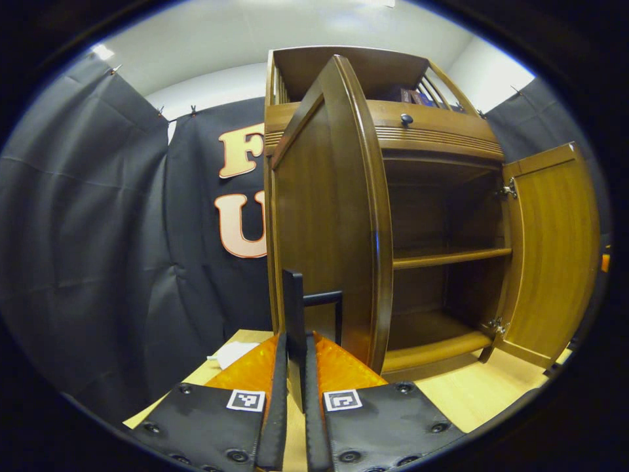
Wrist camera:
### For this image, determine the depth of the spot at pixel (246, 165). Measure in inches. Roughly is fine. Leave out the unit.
34

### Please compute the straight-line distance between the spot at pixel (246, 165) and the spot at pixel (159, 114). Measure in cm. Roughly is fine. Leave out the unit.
74

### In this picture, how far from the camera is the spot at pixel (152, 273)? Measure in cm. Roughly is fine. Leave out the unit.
72

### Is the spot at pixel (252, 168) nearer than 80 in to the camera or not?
Yes

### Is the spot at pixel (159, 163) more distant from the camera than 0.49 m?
Yes

